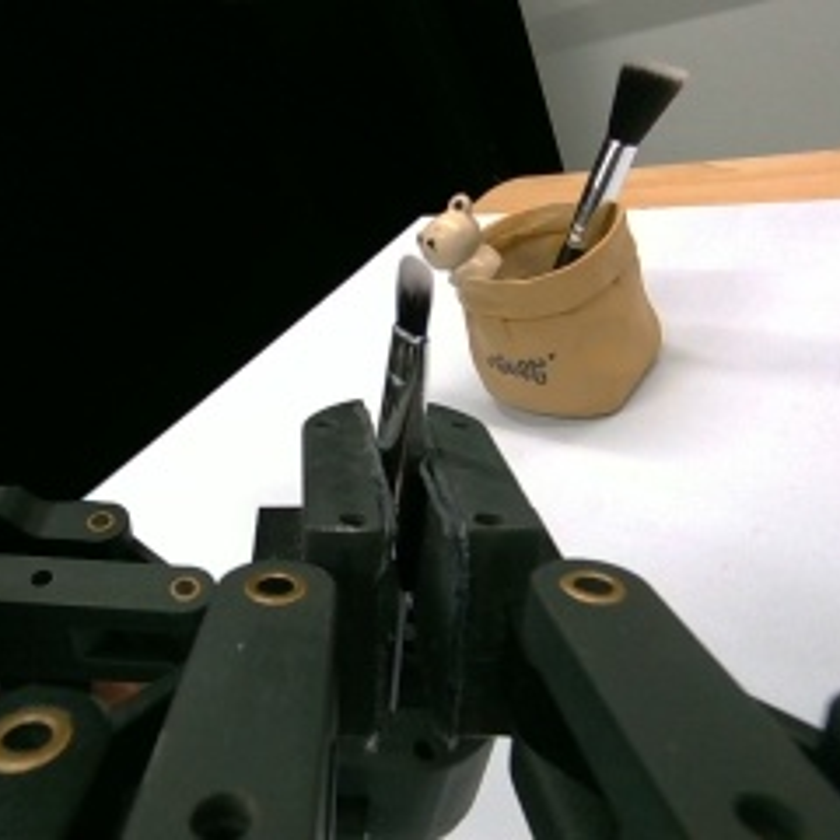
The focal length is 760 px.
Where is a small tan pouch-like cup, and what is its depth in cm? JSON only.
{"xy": [561, 323], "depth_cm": 31.3}
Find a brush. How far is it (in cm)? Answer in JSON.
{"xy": [649, 82], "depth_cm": 29.1}
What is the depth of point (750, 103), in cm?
137.7
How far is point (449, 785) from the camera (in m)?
0.084
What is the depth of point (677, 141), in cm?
151.3
